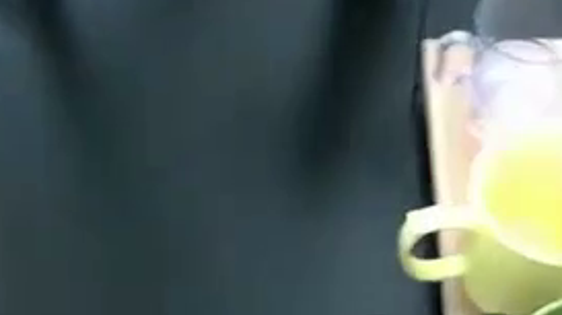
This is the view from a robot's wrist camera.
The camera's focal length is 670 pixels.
> Give me the depth of pixel (404, 167). [cm] Round it. Number only.
49
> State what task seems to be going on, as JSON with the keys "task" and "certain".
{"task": "possibly reaching toward or handling tableware", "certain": false}
> For the log: distance between pixel (268, 42) and the point at (120, 163)? [cm] Round it. Number only.
16
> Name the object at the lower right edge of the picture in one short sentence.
It looks like a yellow-green cup or mug with a handle.
> What distance is the point at (120, 163) from the camera at? [cm] Round it. Number only.
52
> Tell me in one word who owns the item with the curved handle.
Unknown
> pixel (359, 233) further from lens than pixel (159, 25)
No
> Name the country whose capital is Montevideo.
Uruguay
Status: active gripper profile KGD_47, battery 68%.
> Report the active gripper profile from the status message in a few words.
The profile is KGD_47.
